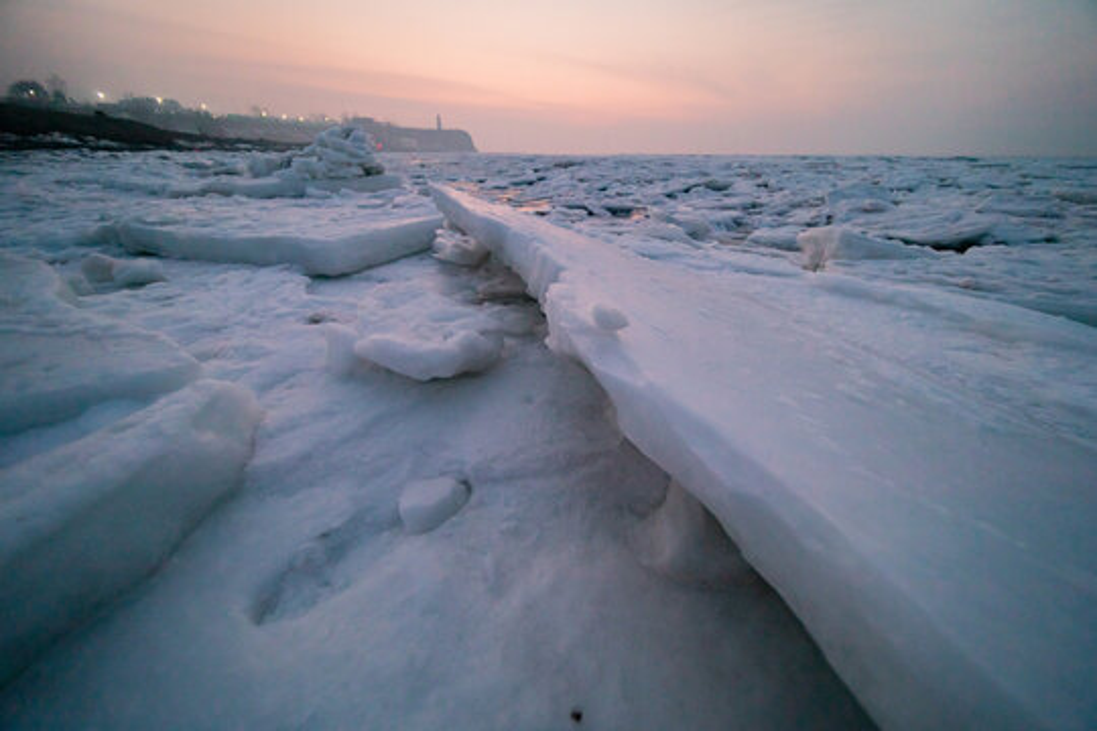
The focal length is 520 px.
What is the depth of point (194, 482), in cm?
137.7
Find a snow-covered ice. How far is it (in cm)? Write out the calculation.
Location: (431, 502)
Opposite edges: (401, 518), (468, 484)
Size in the image = √((468 - 401)² + (518 - 484)²) = 75 px
Actual size ≈ 20.9 cm
Distance = focal length · actual size / size in the image = 520 · 20.9 / 75 = 144.9 cm
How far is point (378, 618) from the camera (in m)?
1.205
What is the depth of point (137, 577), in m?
1.228
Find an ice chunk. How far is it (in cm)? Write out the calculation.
Location: (285, 244)
Opposite edges: (114, 236), (427, 244)
Size in the image = √((427 - 114)² + (244 - 236)²) = 313 px
Actual size ≈ 206.5 cm
Distance = focal length · actual size / size in the image = 520 · 206.5 / 313 = 343.1 cm
